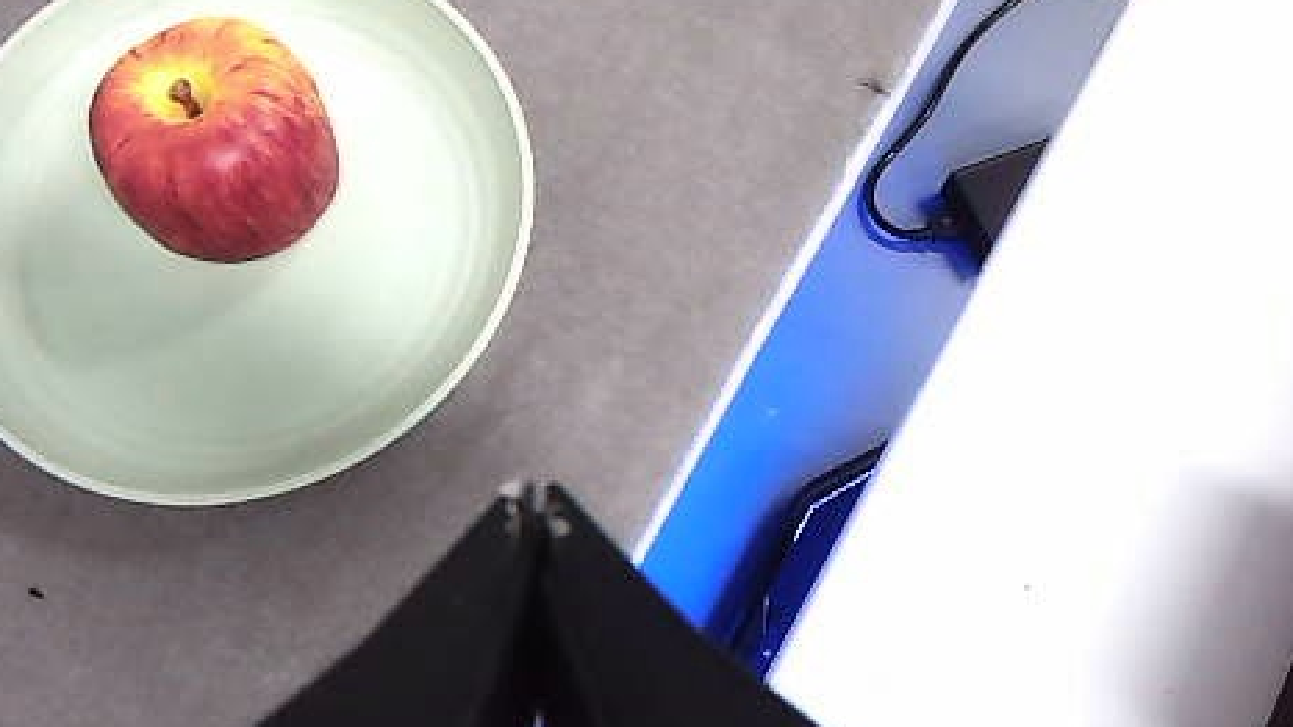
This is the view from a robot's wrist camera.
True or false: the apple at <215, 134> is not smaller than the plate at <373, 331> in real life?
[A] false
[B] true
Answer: A
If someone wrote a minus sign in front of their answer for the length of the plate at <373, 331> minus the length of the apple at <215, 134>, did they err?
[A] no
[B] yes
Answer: B
